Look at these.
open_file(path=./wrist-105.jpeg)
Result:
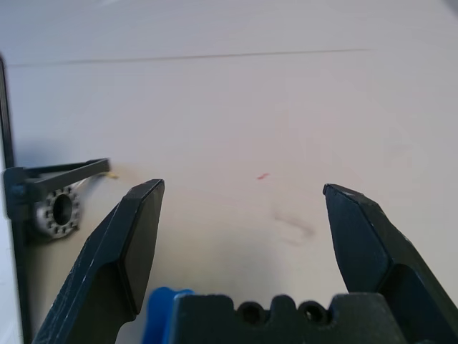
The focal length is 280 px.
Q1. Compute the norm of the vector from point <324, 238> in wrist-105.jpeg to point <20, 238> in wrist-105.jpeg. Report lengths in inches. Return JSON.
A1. {"estimate_in": 7.2}

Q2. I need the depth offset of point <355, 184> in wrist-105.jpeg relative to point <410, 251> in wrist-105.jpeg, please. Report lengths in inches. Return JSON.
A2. {"estimate_in": 4.2}

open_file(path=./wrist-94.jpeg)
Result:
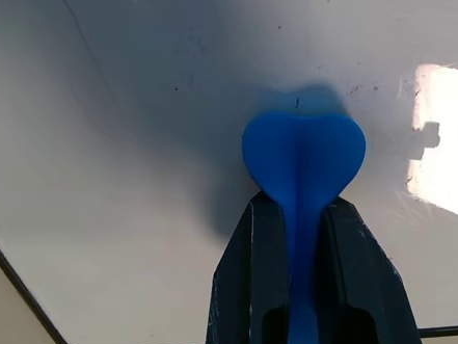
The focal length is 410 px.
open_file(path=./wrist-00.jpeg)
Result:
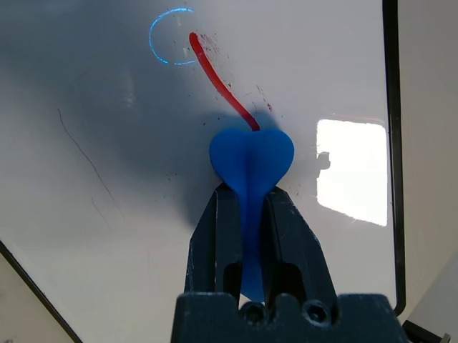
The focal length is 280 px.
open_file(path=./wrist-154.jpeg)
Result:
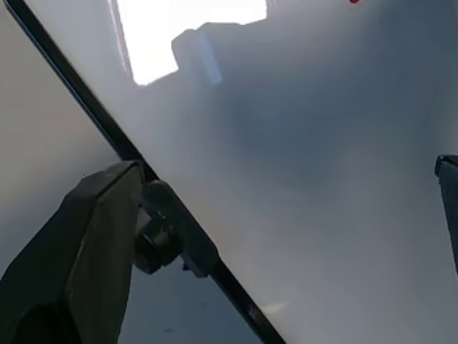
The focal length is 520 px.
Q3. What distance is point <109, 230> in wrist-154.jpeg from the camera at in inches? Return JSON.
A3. {"estimate_in": 3.9}

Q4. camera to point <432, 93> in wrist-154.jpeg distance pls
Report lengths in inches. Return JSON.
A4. {"estimate_in": 9.4}

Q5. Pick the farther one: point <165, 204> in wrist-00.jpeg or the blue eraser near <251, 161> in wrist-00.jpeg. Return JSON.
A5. {"estimate": "point <165, 204> in wrist-00.jpeg"}

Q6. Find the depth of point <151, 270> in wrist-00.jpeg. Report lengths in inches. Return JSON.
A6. {"estimate_in": 6.4}

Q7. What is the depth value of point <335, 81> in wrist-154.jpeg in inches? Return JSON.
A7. {"estimate_in": 8.9}

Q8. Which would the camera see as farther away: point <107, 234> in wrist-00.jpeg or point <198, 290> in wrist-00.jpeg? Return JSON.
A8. {"estimate": "point <107, 234> in wrist-00.jpeg"}

